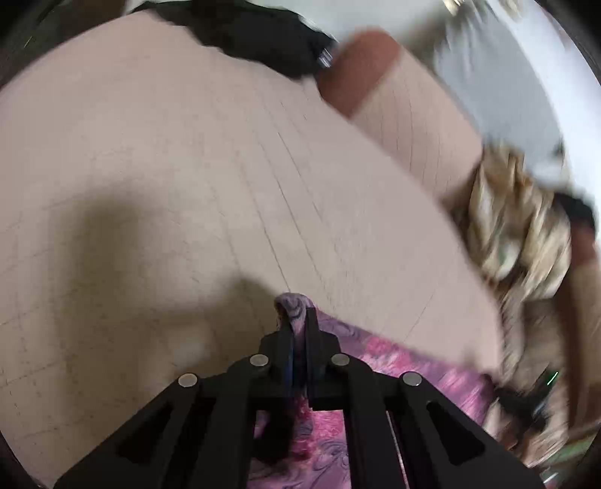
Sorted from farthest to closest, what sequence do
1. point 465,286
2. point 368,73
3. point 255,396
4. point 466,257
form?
point 466,257, point 465,286, point 368,73, point 255,396

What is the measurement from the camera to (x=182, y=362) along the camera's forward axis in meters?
0.115

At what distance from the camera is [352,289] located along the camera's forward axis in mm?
216

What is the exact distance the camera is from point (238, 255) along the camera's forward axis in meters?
0.164

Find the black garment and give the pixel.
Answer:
(262,34)

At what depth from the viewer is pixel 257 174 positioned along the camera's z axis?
0.204m

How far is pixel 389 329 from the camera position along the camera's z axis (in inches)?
8.80

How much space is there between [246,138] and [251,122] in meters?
0.033

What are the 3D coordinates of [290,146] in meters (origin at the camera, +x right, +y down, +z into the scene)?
(-0.010, -0.121, 0.248)

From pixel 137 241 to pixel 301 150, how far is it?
20.4 centimetres

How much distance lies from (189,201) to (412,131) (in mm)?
451

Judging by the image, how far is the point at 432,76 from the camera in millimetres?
360

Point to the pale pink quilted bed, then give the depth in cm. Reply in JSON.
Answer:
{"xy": [187, 187], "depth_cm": 16.0}

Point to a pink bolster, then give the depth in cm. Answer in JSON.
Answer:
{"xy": [406, 109], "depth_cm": 36.8}

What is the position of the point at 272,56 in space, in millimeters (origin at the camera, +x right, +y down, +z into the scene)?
(-44, -316, 273)

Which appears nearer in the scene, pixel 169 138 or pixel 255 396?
pixel 255 396

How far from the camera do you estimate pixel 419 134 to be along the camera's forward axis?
0.395 metres

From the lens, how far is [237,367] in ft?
0.235

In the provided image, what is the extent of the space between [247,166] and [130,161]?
0.107 metres
